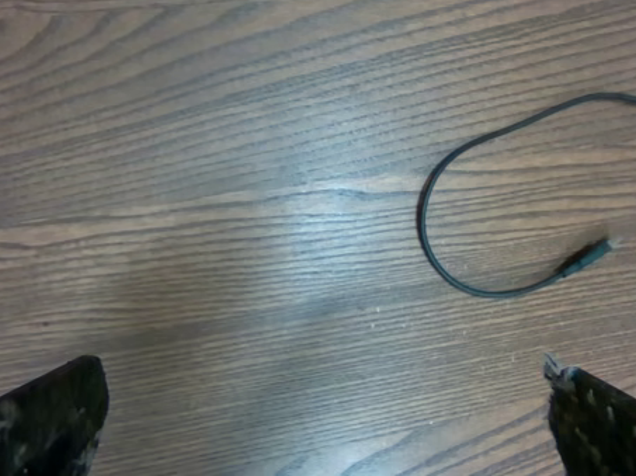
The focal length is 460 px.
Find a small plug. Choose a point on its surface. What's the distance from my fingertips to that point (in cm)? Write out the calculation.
Where the fingertips would meet: at (330, 385), depth ≈ 9.5 cm
Small plug: at (597, 249), depth ≈ 31.3 cm
Forward = object depth - fingertip depth = 31.3 - 9.5 = 21.8 cm
Right of the fingertips ≈ 18.2 cm
Down from the fingertips ≈ -1.6 cm
Straight-line distance = sqrt(forward^2 + right^2 + down^2) = sqrt(21.8^2 + 18.2^2 + (-1.6)^2) = 28.4 cm
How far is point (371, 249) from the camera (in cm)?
29.3
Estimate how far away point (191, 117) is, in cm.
28.1
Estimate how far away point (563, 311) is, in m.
0.311
